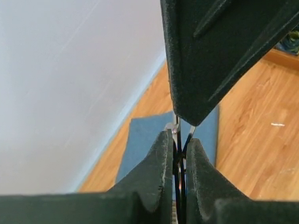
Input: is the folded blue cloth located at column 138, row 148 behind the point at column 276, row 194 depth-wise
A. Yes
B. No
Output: A
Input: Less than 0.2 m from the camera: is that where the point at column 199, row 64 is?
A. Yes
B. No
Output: A
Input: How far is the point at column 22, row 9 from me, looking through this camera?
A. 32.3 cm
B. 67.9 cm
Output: B
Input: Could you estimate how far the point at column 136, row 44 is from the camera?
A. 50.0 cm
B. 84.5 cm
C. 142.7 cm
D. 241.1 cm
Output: B
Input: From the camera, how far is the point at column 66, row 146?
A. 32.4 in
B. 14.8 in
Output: A
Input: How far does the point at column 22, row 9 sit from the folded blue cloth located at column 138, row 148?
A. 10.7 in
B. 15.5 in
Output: B
